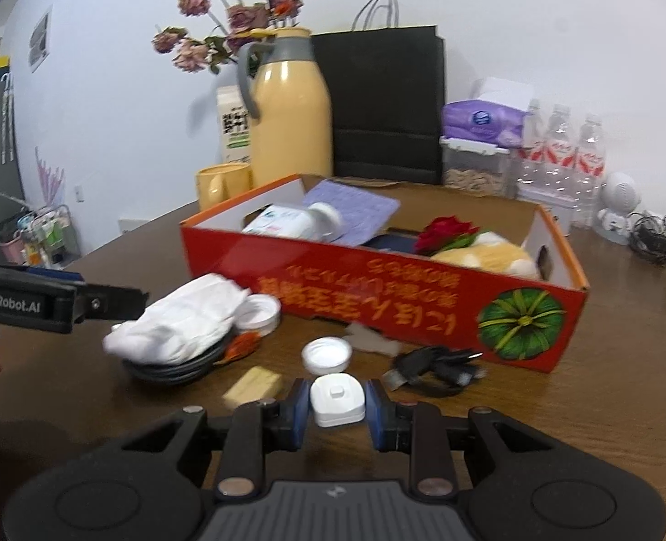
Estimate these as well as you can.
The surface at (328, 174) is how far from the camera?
560 mm
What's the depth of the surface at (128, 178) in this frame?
1082 mm
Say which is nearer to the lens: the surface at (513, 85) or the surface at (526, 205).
The surface at (526, 205)
